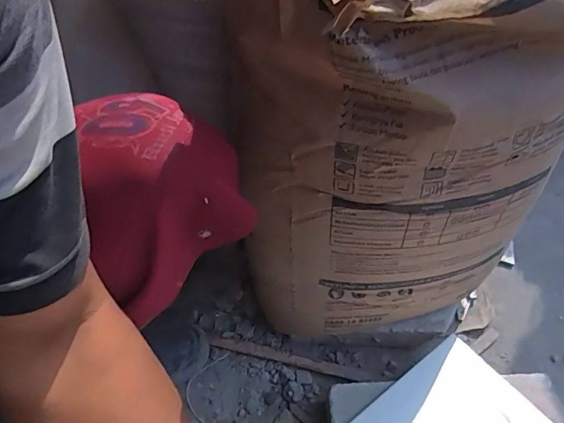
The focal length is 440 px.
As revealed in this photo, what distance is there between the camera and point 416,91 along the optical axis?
30.5 cm

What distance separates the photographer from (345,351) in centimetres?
68.1

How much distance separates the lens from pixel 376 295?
1.744 ft

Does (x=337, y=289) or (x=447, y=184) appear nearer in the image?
(x=447, y=184)

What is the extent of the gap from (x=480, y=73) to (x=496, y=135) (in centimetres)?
5.4

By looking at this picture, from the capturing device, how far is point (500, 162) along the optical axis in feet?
1.206

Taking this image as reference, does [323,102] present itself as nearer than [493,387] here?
Yes

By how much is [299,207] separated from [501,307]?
1.508ft

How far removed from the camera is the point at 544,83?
31.8 centimetres

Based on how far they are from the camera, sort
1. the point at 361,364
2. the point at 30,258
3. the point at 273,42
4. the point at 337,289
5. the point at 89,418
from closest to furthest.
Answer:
the point at 30,258 → the point at 89,418 → the point at 273,42 → the point at 337,289 → the point at 361,364

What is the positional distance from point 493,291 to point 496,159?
0.434 m

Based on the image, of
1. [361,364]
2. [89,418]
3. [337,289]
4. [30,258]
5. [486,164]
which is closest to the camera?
[30,258]

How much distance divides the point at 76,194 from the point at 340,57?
0.606ft

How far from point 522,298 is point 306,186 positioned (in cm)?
50.4

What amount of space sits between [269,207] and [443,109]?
0.209m

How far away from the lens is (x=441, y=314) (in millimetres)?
628

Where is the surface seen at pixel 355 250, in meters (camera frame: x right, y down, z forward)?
(0.077, 0.041, 0.462)

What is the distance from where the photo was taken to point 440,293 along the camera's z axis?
552 mm

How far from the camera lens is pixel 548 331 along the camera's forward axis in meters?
0.687

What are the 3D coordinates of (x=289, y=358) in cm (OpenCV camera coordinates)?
(1.1, 22.0, 66.3)

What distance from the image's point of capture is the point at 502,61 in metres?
0.314

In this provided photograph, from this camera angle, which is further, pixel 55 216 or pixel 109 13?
pixel 109 13

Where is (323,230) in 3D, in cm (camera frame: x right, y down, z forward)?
(4.2, 1.9, 44.9)
